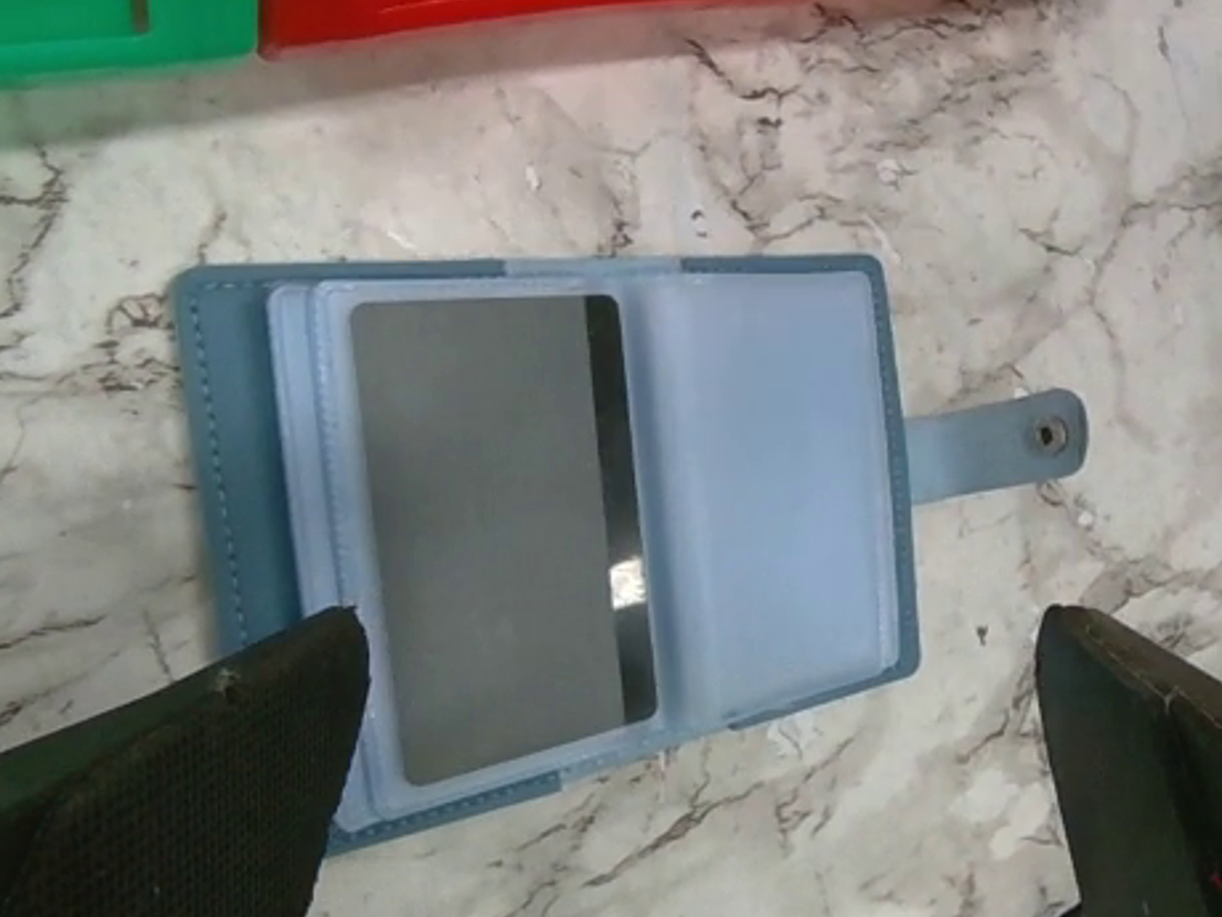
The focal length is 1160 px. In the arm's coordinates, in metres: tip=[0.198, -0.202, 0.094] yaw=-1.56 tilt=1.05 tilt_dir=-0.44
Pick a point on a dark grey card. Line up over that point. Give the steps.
Dark grey card: pixel (492, 392)
Going straight down, the gripper lands at: (462, 595)
Error right in the image ≈ 0.005 m
Error up in the image ≈ 0.037 m
Image right, in the arm's axes = (cos(yaw), sin(yaw)) = (cos(-1.56), sin(-1.56)) = (0.011, -1.000)
Image up, in the arm's axes = (-sin(yaw), cos(yaw)) = (1.000, 0.011)
Move = error right * image right + error up * image up = 0.005 * (0.011, -1.000) + 0.037 * (1.000, 0.011) = (0.037, -0.005) m
Target = tip + move = (0.198, -0.202) + (0.037, -0.005) = (0.235, -0.207) m
Length of the move = sqrt(0.037^2 + (-0.005)^2) = 0.037 m
Already lined up (within 0.02 m)? 0.037 >= 0.02, so no
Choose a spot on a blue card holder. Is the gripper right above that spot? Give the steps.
Blue card holder: pixel (790, 466)
Going straight down, the gripper lands at: (462, 595)
Error right in the image ≈ 0.077 m
Error up in the image ≈ 0.025 m
Image right, in the arm's axes = (cos(yaw), sin(yaw)) = (cos(-1.56), sin(-1.56)) = (0.011, -1.000)
Image up, in the arm's axes = (-sin(yaw), cos(yaw)) = (1.000, 0.011)
Move = error right * image right + error up * image up = 0.077 * (0.011, -1.000) + 0.025 * (1.000, 0.011) = (0.026, -0.077) m
Target = tip + move = (0.198, -0.202) + (0.026, -0.077) = (0.224, -0.279) m
Length of the move = sqrt(0.026^2 + (-0.077)^2) = 0.081 m
Lined up (within 0.02 m)? 0.081 >= 0.02, so no
